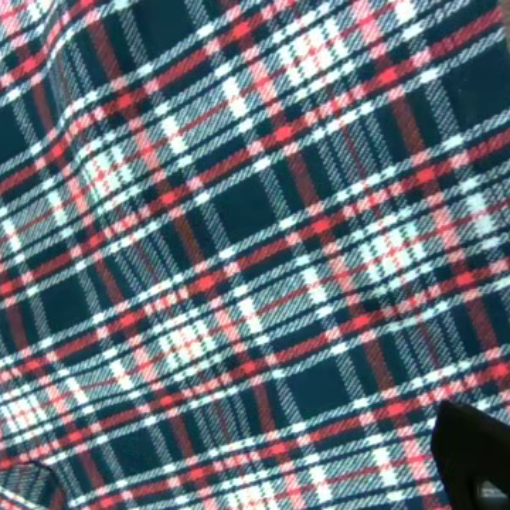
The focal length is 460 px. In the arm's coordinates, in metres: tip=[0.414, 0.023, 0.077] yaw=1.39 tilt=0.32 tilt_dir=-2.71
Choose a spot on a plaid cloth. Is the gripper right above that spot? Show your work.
Plaid cloth: pixel (169, 220)
Spot straight below the gripper: (265, 306)
Error right in the image: about -0.038 m
Error up in the image: about 0.033 m
Image right, in the arm's axes = (cos(yaw), sin(yaw)) = (cos(1.39), sin(1.39)) = (0.180, 0.984)
Image up, in the arm's axes = (-sin(yaw), cos(yaw)) = (-0.984, 0.180)
Move = error right * image right + error up * image up = -0.038 * (0.180, 0.984) + 0.033 * (-0.984, 0.180) = (-0.039, -0.031) m
Target = tip + move = (0.414, 0.023) + (-0.039, -0.031) = (0.375, -0.008) m
Distance to move = sqrt((-0.039)^2 + (-0.031)^2) = 0.050 m
Lined up (within 0.02 m)? 0.050 >= 0.02, so no
